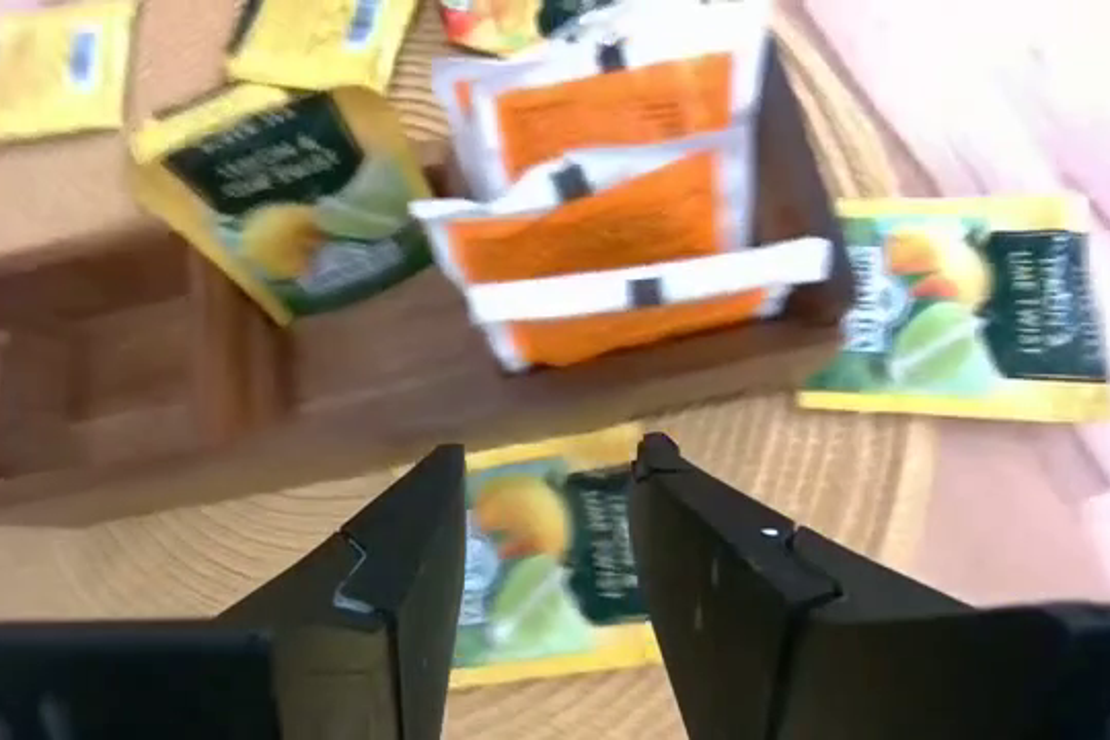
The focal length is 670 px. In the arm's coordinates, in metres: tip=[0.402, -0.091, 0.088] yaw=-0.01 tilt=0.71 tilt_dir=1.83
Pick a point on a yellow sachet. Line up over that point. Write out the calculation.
Yellow sachet: pixel (48, 68)
Spot straight below the gripper: (600, 526)
Error right in the image ≈ -0.217 m
Error up in the image ≈ 0.188 m
Image right, in the arm's axes = (cos(yaw), sin(yaw)) = (cos(-0.01), sin(-0.01)) = (1.000, -0.010)
Image up, in the arm's axes = (-sin(yaw), cos(yaw)) = (0.010, 1.000)
Move = error right × image right + error up × image up = -0.217 × (1.000, -0.010) + 0.188 × (0.010, 1.000) = (-0.215, 0.190) m
Goal = tip + move = (0.402, -0.091) + (-0.215, 0.190) = (0.187, 0.099) m
Length of the move = √((-0.215)² + 0.190²) = 0.287 m
Lined up before the move (within 0.02 m)? 0.287 ≥ 0.02, so no
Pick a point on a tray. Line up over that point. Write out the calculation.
Tray: pixel (171, 403)
Spot straight below the gripper: (600, 526)
Error right in the image ≈ -0.139 m
Error up in the image ≈ 0.042 m
Image right, in the arm's axes = (cos(yaw), sin(yaw)) = (cos(-0.01), sin(-0.01)) = (1.000, -0.010)
Image up, in the arm's axes = (-sin(yaw), cos(yaw)) = (0.010, 1.000)
Move = error right × image right + error up × image up = -0.139 × (1.000, -0.010) + 0.042 × (0.010, 1.000) = (-0.139, 0.043) m
Goal = tip + move = (0.402, -0.091) + (-0.139, 0.043) = (0.263, -0.048) m
Length of the move = √((-0.139)² + 0.043²) = 0.145 m
Lined up before the move (within 0.02 m)? 0.145 ≥ 0.02, so no
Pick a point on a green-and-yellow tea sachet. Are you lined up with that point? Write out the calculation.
Green-and-yellow tea sachet: pixel (975, 331)
Spot straight below the gripper: (600, 526)
Error right in the image ≈ 0.107 m
Error up in the image ≈ 0.051 m
Image right, in the arm's axes = (cos(yaw), sin(yaw)) = (cos(-0.01), sin(-0.01)) = (1.000, -0.010)
Image up, in the arm's axes = (-sin(yaw), cos(yaw)) = (0.010, 1.000)
Move = error right × image right + error up × image up = 0.107 × (1.000, -0.010) + 0.051 × (0.010, 1.000) = (0.108, 0.050) m
Goal = tip + move = (0.402, -0.091) + (0.108, 0.050) = (0.510, -0.041) m
Length of the move = √(0.108² + 0.050²) = 0.119 m
Lined up (within 0.02 m)? 0.119 ≥ 0.02, so no
